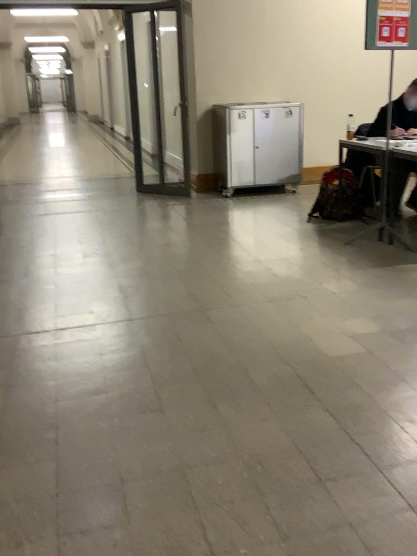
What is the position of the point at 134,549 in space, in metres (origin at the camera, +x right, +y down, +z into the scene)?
(-0.20, 0.73, 1.73)

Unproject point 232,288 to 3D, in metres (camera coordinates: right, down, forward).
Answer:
(0.15, 0.06, 3.76)

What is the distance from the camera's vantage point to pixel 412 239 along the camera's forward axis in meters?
4.63

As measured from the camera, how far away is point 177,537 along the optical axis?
5.78ft

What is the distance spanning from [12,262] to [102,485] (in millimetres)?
2757

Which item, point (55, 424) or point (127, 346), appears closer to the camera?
point (55, 424)

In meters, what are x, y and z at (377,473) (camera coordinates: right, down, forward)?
(0.53, 0.62, 1.98)

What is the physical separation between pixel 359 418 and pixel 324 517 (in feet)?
1.86

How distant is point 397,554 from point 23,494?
3.65 feet

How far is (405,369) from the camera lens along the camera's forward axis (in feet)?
8.74

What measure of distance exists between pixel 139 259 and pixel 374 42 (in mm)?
2224

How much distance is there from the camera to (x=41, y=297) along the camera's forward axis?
3.73m

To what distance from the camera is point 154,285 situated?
3.86 metres

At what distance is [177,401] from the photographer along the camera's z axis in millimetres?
2484

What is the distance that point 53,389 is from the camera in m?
2.62

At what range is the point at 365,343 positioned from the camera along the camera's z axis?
9.66 ft

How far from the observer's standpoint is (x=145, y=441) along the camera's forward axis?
2219mm

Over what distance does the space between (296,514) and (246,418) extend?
1.79ft

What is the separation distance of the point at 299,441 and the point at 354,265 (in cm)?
214
